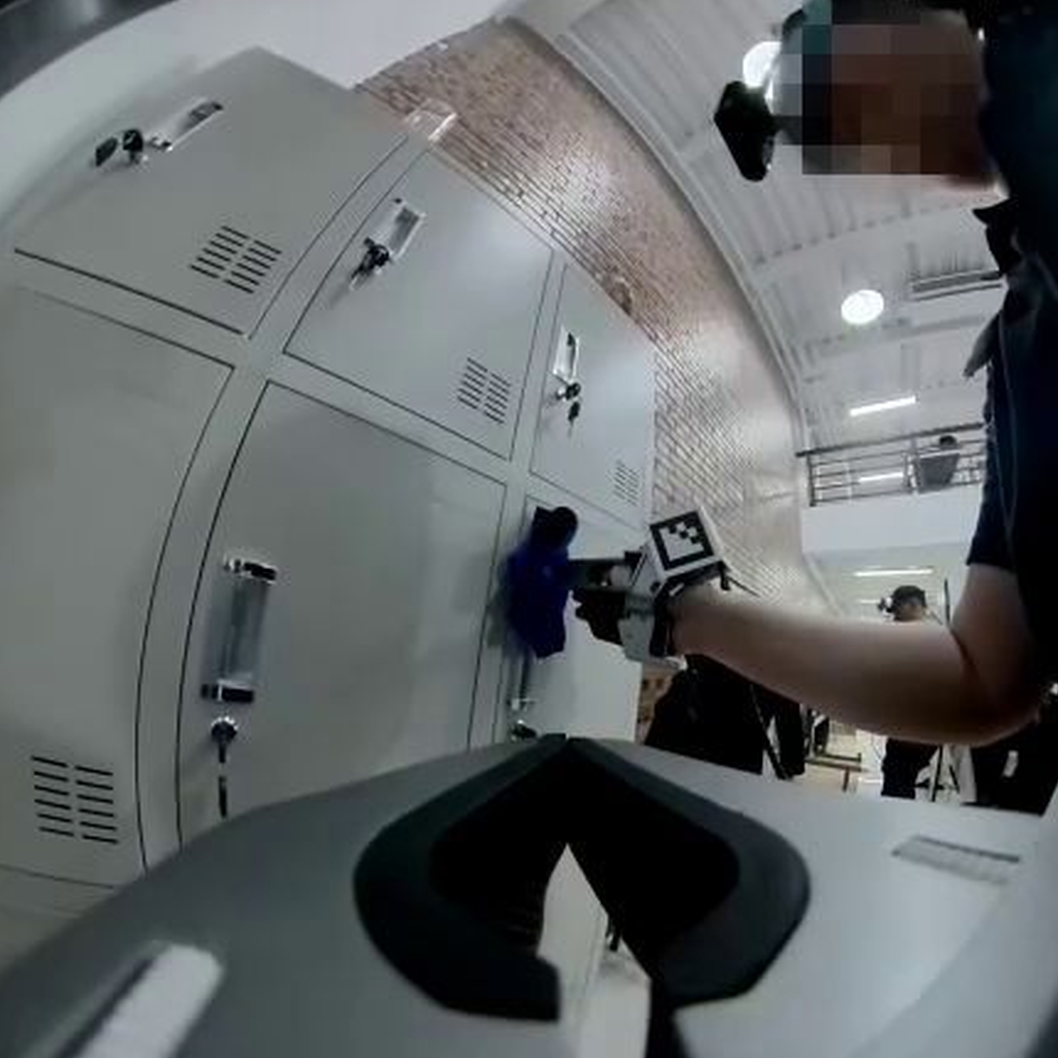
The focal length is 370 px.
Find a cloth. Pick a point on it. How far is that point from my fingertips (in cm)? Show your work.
Where the fingertips would meet: at (591, 733), depth ≈ 11.0 cm
Cloth: at (537, 579), depth ≈ 40.8 cm
Ahead = object depth − fingertip depth = 40.8 − 11.0 = 29.8 cm
Right of the fingertips ≈ -4.0 cm
Down from the fingertips ≈ -3.4 cm
Straight-line distance = √(ahead² + right² + down²) = √(29.8² + (-4.0)² + (-3.4)²) = 30.3 cm
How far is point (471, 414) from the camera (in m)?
0.394
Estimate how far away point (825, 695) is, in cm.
29.2
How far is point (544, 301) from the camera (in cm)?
50.1
